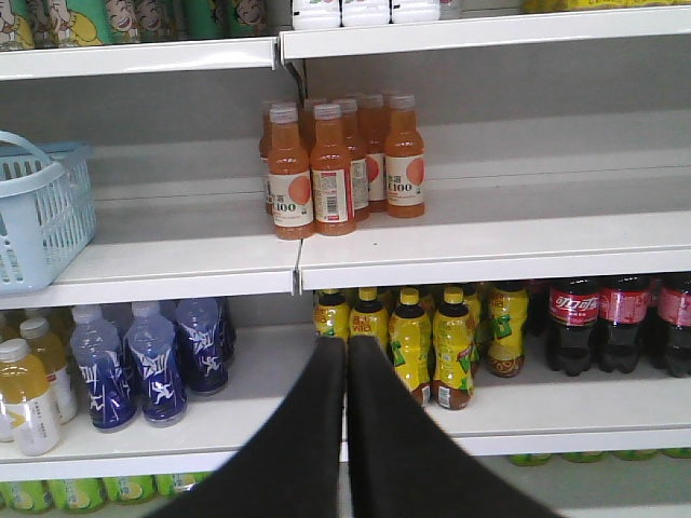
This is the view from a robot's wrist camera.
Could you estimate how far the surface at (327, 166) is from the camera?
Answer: 79.7 centimetres
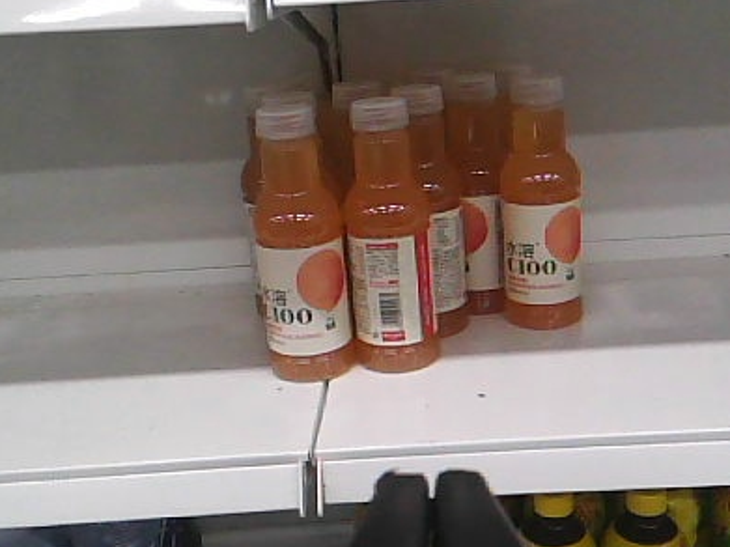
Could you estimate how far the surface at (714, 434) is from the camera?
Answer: 56.3 centimetres
